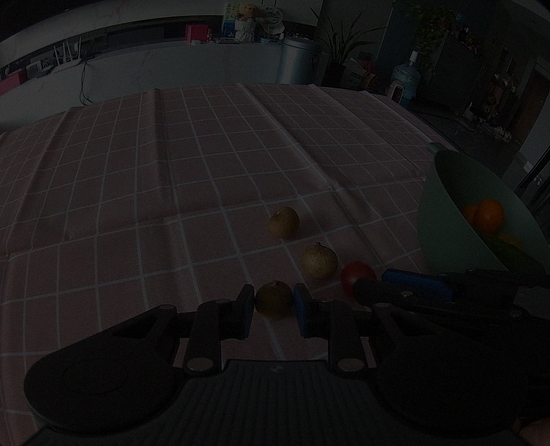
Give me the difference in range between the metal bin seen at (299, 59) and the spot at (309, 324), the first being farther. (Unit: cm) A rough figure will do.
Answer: Approx. 119 centimetres
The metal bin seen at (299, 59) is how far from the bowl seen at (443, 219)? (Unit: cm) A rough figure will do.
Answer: Approx. 151 centimetres
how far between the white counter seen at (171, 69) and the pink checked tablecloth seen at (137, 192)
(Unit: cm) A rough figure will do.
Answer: Approx. 144 centimetres
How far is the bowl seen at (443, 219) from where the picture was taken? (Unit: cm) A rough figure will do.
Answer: Approx. 17 centimetres
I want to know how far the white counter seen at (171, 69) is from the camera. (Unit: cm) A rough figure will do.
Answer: Approx. 122 centimetres
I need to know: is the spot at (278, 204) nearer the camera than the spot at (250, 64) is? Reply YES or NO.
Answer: YES
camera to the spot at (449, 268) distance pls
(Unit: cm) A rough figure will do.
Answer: Approx. 18 centimetres
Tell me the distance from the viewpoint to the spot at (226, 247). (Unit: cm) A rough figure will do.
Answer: Approx. 20 centimetres
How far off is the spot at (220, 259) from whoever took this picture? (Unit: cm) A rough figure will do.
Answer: Approx. 19 centimetres
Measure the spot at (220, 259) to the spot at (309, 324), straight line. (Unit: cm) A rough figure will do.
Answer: Approx. 11 centimetres
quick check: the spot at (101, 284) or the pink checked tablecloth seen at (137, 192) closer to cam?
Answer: The spot at (101, 284)
